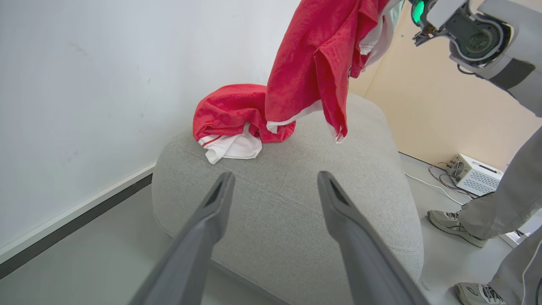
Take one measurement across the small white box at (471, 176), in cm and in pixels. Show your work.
Actual size ≈ 21.1 cm
Endpoints: (465, 191), (479, 161)
Size in the image = √((479 - 465)² + (191 - 161)²) = 33 px
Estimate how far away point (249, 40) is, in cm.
90.7
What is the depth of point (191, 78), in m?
0.686
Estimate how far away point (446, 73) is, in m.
1.206
